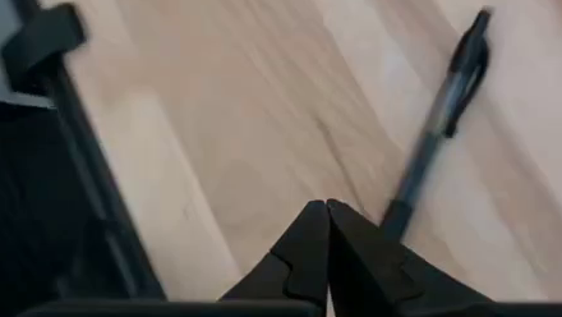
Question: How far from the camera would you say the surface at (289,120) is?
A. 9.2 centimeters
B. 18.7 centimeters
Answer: B

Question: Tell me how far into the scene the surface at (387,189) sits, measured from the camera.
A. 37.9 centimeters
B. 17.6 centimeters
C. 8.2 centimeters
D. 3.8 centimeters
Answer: B

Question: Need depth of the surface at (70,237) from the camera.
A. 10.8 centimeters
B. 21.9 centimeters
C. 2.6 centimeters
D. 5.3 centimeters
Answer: B

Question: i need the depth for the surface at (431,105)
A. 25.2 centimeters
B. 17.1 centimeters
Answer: B

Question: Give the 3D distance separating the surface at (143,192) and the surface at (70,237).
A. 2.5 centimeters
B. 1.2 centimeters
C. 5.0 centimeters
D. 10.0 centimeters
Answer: C

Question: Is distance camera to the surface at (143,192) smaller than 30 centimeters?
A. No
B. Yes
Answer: B

